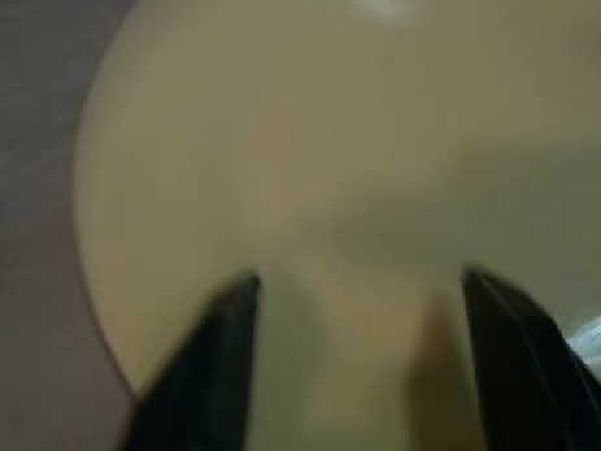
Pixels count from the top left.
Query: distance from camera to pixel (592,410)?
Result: Pixel (592,410) appears at a camera distance of 7.0 centimeters.
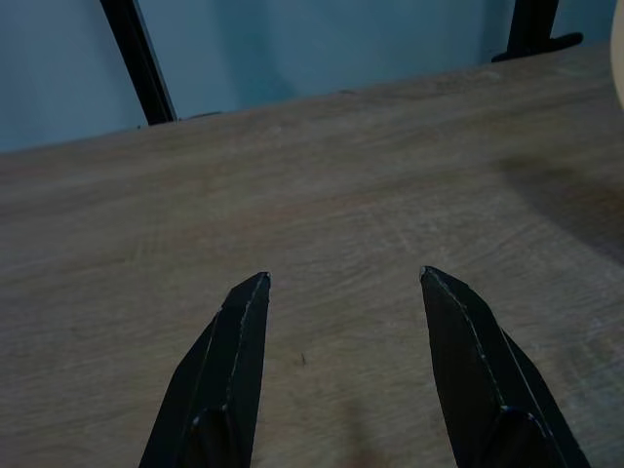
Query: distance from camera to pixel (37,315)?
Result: Pixel (37,315) appears at a camera distance of 23.5 centimeters.
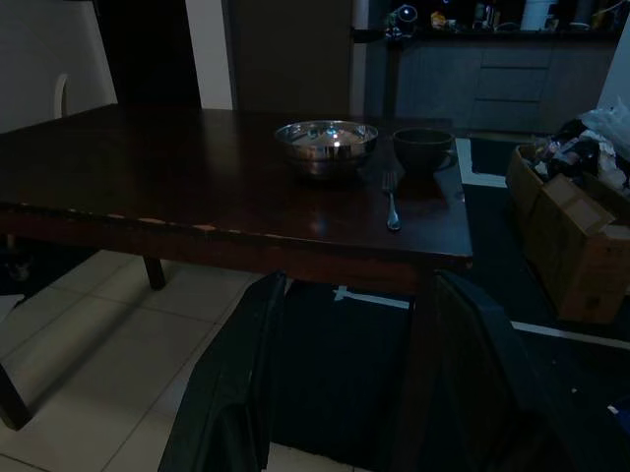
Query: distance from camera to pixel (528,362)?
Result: Pixel (528,362) appears at a camera distance of 7.3 centimeters.
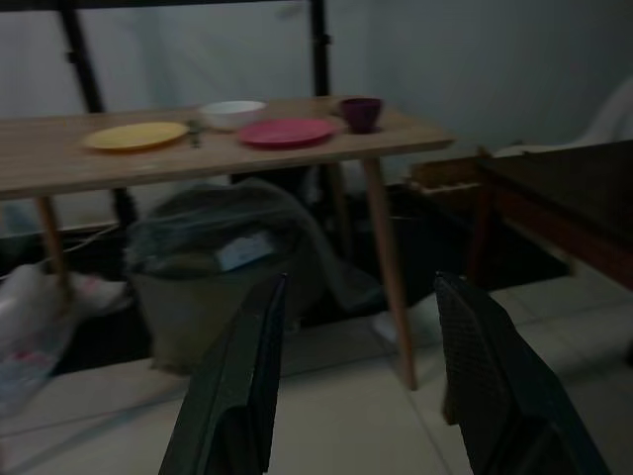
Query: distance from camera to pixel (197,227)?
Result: Pixel (197,227) appears at a camera distance of 98.0 centimeters.
